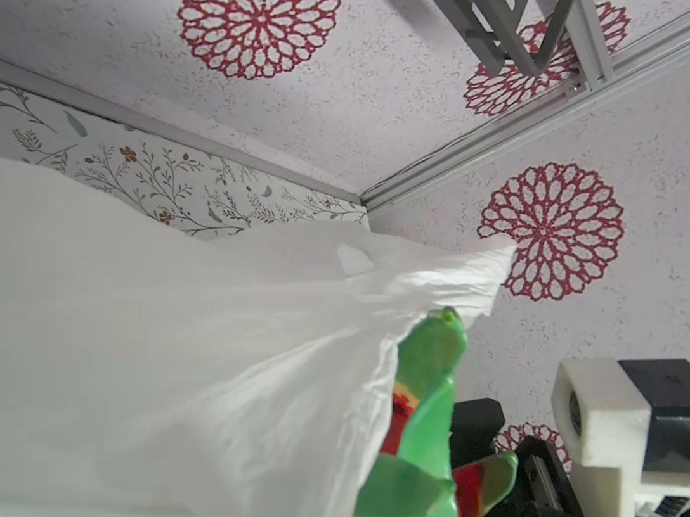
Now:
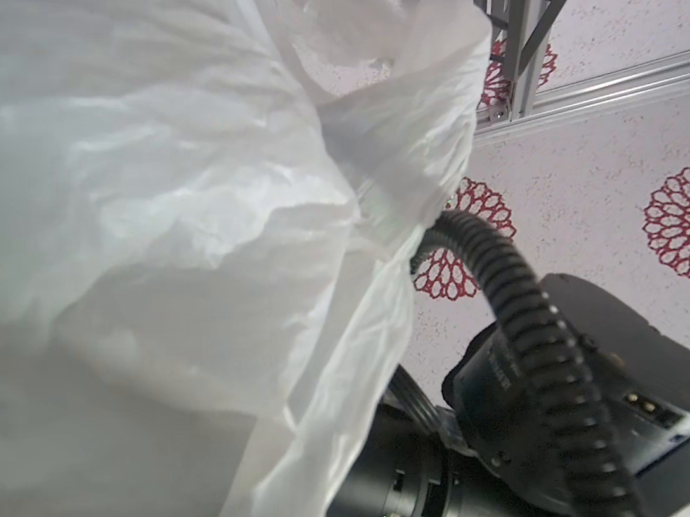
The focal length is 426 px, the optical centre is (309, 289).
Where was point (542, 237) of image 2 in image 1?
[659, 210]
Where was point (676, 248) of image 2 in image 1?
out of view
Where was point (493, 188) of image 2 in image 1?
[585, 167]
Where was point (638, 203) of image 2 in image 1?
out of view
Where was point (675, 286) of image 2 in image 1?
out of view
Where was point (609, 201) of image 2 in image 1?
out of view
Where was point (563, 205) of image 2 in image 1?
[680, 167]
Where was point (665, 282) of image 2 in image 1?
out of view
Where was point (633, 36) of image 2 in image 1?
out of view
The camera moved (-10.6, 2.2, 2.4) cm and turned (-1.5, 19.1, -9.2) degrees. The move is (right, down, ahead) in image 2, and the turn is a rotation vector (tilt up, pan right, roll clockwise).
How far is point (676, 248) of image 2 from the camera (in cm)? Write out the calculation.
Match in image 1: out of view, so can't triangulate
Depth by eye ~ 64.7 cm
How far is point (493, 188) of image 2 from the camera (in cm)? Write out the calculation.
Match in image 1: (585, 167)
Lens distortion: small
Without the rotation = (585, 167) rotated by (1.5, -19.1, 9.2) degrees = (429, 202)
Disparity in x = 429 - 493 = -64 px
Pixels from centre = 429 - 309 = 120 px
Depth = (focal length * move right - pixels from centre * move ahead) / disparity = (426 * (-10.6) - 120 * 2.4) / (-64) = (-4515.6 - 288) / (-64) = -4803.6 / (-64) = 75.1 cm
